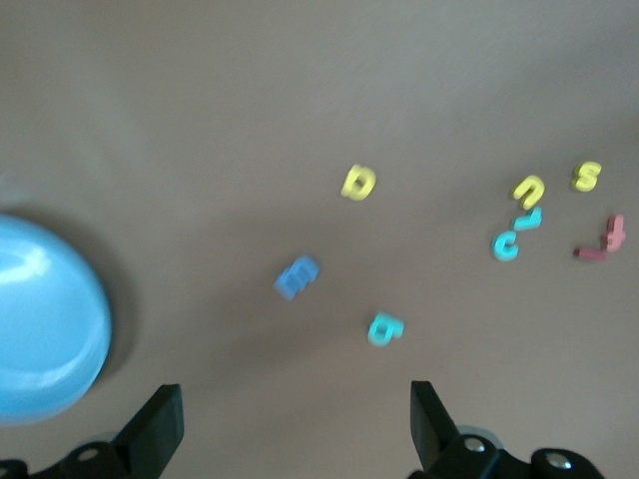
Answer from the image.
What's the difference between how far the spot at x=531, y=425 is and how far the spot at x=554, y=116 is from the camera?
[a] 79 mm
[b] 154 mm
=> [a] 79 mm
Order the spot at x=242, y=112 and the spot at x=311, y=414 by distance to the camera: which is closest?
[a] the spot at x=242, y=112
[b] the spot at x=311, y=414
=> [a] the spot at x=242, y=112
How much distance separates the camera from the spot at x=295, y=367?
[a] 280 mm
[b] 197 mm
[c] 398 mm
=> [c] 398 mm
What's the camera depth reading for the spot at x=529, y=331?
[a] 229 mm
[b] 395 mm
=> [b] 395 mm
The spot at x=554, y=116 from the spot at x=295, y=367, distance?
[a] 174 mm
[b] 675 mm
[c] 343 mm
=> [c] 343 mm
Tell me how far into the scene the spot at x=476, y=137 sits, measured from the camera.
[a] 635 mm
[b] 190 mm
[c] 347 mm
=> [c] 347 mm
